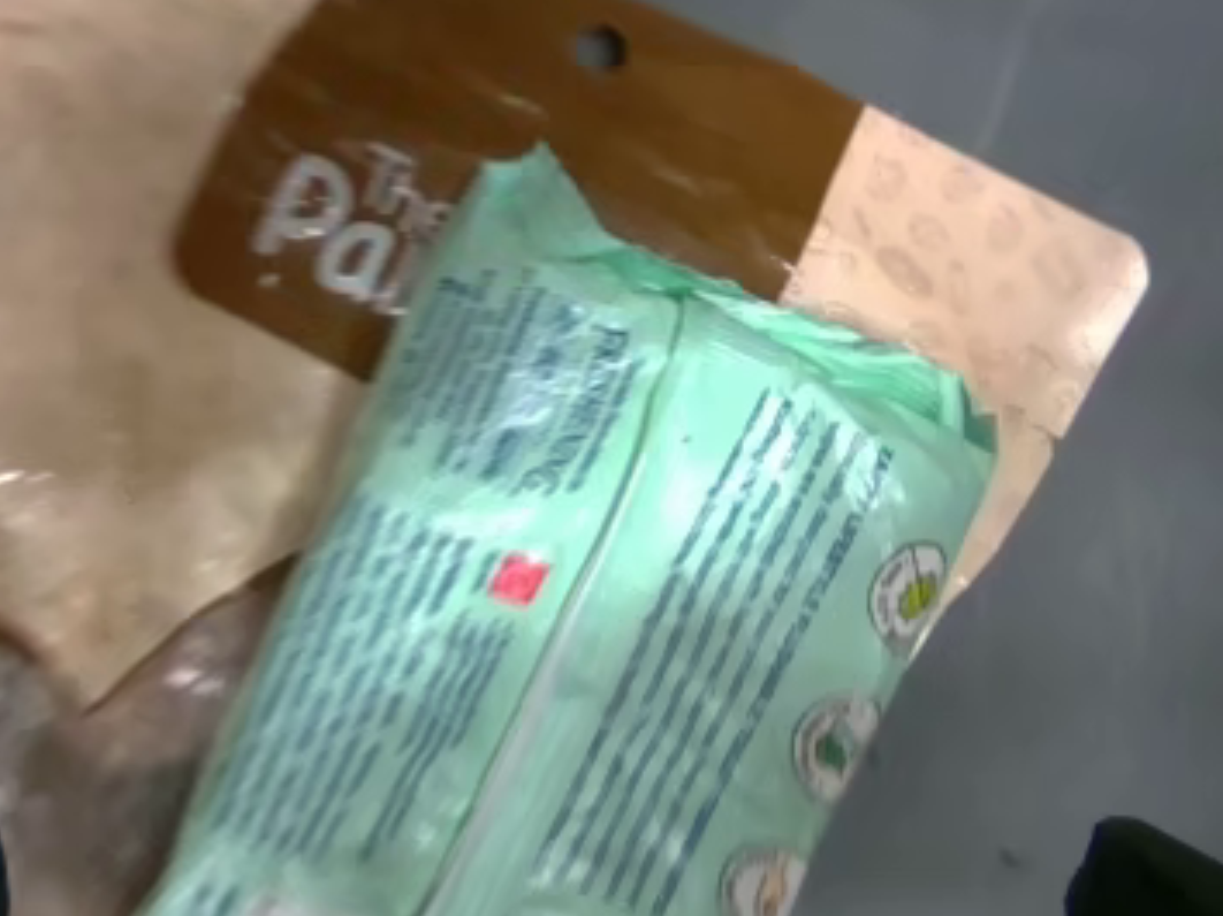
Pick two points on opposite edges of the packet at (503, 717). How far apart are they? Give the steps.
Real span ≈ 6.6 cm
Edge pixels: (282, 612), (803, 860)
Span in pixels = √((803 - 282)² + (860 - 612)²) = 577 px
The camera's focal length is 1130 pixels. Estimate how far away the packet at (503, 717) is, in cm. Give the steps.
Distance = focal length × real span / span in pixels = 1130 × 6.6 / 577 = 12.9 cm
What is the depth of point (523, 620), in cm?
12.3
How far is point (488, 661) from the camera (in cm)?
12.4
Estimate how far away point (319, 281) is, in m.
0.131
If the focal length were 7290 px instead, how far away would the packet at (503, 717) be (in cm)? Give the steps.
Distance = focal length × real span / span in pixels = 7290 × 6.6 / 577 = 83.4 cm
